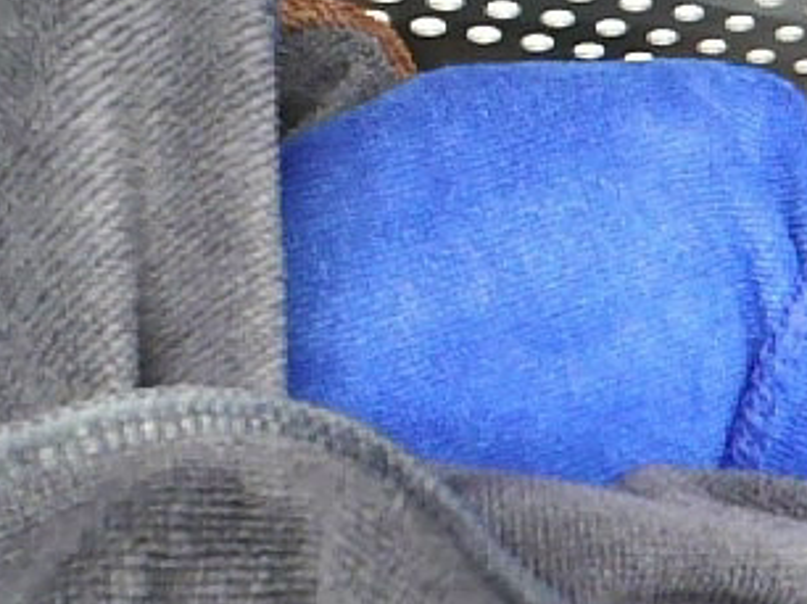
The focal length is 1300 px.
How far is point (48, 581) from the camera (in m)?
0.13
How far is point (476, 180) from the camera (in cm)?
18.7
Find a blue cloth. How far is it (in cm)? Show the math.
Location: (584, 272)
Endpoints: (625, 471), (662, 61)
Size in the image = sqrt((662 - 625)**2 + (471 - 61)**2) = 412 px
Actual size ~ 6.4 cm
Distance = focal length * actual size / size in the image = 1300 * 6.4 / 412 = 20.2 cm
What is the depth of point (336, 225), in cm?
18.1
